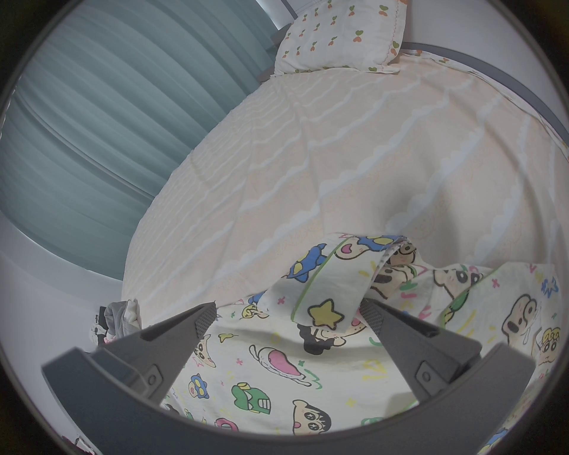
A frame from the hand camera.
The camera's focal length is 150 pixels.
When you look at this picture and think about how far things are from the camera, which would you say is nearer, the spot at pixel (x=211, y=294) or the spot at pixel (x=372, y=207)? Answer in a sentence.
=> In the comparison between the spot at pixel (x=211, y=294) and the spot at pixel (x=372, y=207), the closer to the camera is the spot at pixel (x=372, y=207).
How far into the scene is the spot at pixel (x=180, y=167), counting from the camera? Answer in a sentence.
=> Relative to the camera, the spot at pixel (x=180, y=167) sits at a depth of 76.4 centimeters.
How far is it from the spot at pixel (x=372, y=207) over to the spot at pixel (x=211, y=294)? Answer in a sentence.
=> The vector from the spot at pixel (x=372, y=207) to the spot at pixel (x=211, y=294) has a length of 23.5 centimeters.
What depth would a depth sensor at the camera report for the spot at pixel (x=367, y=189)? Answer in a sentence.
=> Along the camera's viewing axis, the spot at pixel (x=367, y=189) is 14.7 centimeters out.
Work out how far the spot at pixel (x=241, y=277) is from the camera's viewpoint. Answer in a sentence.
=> The distance between the lens and the spot at pixel (x=241, y=277) is 18.2 centimeters.
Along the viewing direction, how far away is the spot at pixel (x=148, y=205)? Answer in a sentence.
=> Measured from the camera, the spot at pixel (x=148, y=205) is 113.3 centimeters away.
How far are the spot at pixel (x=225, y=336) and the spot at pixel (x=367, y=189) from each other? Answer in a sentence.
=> Measured point to point, the spot at pixel (x=225, y=336) and the spot at pixel (x=367, y=189) are 22.8 centimeters apart.
